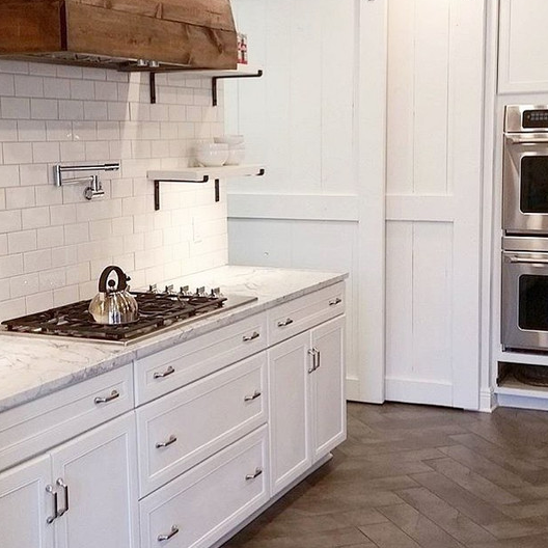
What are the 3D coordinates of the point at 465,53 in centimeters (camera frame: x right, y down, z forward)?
(98, -113, 474)

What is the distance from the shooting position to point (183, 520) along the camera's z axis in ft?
9.99

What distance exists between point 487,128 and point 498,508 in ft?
6.53

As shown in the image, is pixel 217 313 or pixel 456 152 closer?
pixel 217 313

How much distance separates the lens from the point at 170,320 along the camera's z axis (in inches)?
120

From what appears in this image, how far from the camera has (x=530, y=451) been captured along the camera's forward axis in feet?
14.3

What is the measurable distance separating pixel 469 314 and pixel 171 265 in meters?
1.76

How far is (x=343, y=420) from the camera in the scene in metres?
4.28

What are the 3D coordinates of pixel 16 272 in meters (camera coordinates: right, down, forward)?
(-0.87, -0.01, 3.14)

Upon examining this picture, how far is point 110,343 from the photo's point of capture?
9.03 ft

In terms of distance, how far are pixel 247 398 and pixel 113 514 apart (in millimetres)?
842

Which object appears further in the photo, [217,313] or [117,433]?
[217,313]

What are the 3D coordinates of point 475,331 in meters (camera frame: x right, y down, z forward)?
(1.07, 0.31, 4.94)

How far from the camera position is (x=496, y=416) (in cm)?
491

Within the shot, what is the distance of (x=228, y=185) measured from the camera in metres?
5.25

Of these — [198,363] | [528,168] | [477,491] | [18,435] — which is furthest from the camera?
[528,168]

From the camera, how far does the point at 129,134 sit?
3.70 m

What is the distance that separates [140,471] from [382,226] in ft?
8.37

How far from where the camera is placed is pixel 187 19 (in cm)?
333

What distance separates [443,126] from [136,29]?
2262mm

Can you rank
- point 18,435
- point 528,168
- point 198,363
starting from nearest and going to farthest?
point 18,435 → point 198,363 → point 528,168

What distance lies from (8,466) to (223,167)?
6.38 ft

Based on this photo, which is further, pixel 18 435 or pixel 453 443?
pixel 453 443
